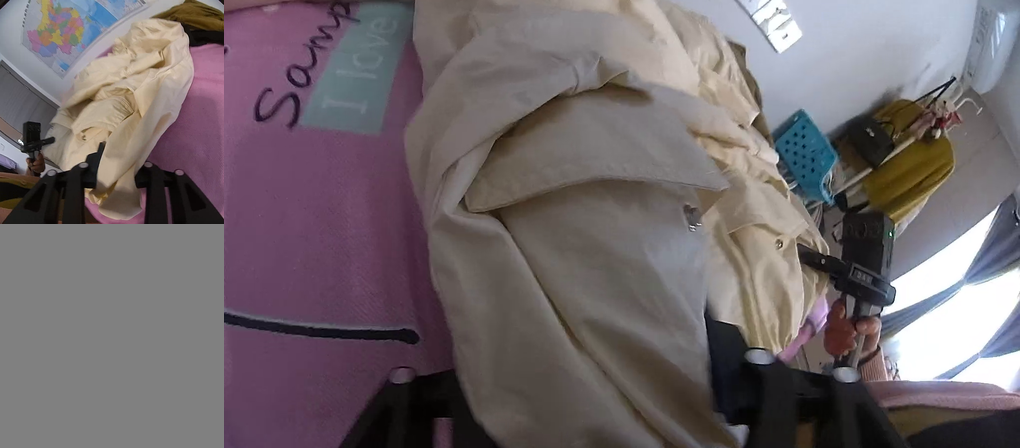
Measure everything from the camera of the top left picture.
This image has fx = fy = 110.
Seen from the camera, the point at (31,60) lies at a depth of 79.7 centimetres.
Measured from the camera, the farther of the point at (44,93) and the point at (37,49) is the point at (44,93).
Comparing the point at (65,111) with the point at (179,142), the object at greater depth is the point at (65,111).
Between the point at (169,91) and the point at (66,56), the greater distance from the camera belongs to the point at (66,56).
